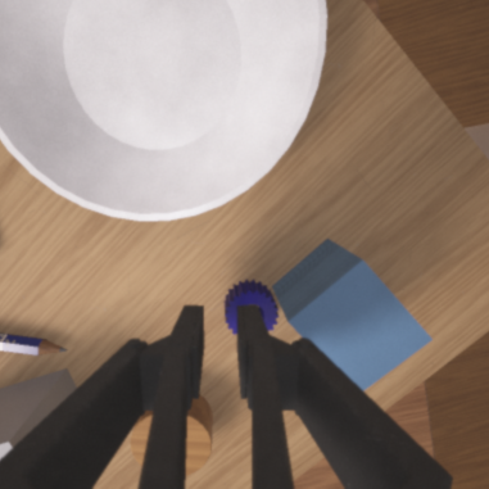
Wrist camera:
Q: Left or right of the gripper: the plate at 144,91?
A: left
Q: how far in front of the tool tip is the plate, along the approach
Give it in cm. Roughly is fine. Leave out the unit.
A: 2
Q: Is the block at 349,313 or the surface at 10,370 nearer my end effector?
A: block at 349,313
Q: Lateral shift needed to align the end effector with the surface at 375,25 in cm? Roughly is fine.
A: right: 7
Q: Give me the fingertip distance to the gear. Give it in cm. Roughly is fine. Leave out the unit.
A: 2
